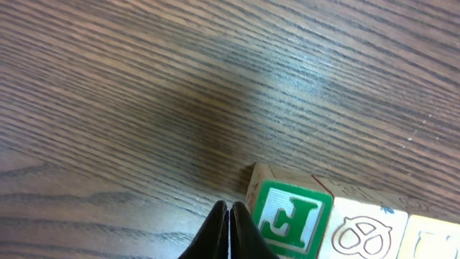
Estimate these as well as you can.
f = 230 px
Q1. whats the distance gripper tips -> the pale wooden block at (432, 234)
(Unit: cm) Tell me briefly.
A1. My estimate: 8.0 cm.

